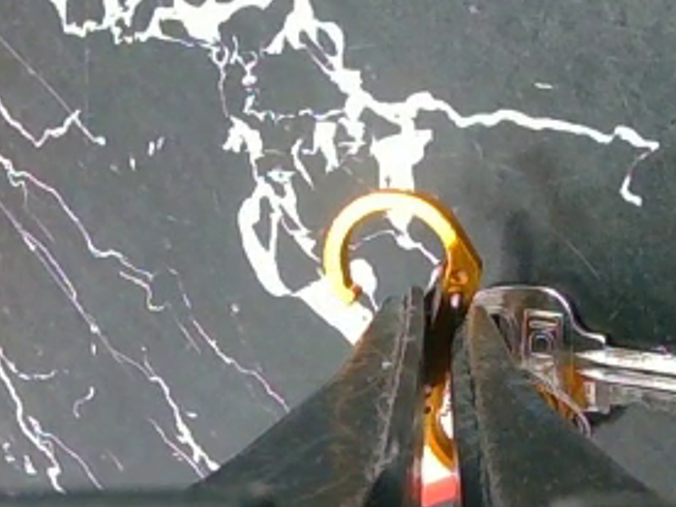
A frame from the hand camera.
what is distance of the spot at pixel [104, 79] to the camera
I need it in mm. Roughly 214 millimeters.
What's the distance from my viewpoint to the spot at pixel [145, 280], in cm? The depth is 22.2 centimeters.
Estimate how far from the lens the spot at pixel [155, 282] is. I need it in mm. Estimated at 219 millimeters.
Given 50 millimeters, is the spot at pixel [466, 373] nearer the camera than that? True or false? False.
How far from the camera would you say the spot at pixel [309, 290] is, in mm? Maybe 187 millimeters.
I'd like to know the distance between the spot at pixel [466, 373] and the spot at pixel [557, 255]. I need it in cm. The distance is about 4.7 centimeters.
